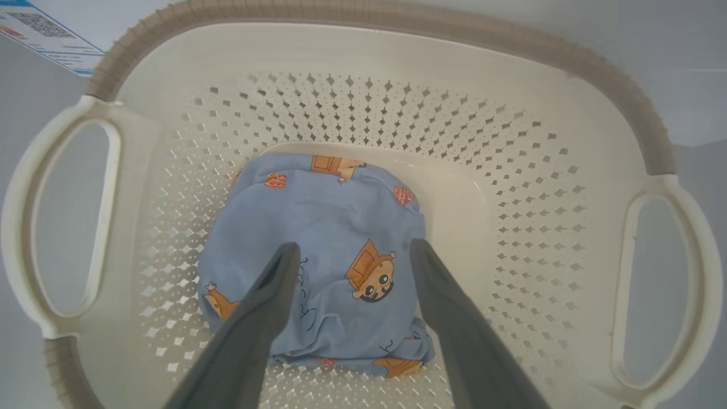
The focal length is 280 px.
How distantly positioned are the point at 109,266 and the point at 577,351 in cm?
25.2

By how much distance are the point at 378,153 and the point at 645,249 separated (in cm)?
17.5

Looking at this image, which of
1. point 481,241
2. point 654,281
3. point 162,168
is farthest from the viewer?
point 481,241

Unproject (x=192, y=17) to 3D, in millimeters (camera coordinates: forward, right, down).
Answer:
(119, -76, -81)

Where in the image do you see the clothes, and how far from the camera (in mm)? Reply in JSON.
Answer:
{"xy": [318, 222], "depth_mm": 198}

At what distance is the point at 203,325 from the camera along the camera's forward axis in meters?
0.189

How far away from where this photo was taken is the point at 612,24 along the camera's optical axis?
12.2cm

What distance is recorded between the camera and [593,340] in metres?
0.137

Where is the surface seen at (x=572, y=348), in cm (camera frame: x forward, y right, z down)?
(14.6, 11.4, 8.2)

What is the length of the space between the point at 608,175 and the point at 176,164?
0.249 meters

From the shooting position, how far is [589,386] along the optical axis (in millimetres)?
130

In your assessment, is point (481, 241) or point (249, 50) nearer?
point (249, 50)

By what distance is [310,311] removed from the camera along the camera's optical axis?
18.9 cm

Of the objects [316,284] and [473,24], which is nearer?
[473,24]

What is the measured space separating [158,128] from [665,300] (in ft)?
0.866

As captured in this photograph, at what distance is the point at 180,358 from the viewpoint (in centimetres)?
16.4

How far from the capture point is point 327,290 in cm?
19.1

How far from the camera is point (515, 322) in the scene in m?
0.189

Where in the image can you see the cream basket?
(363,50)
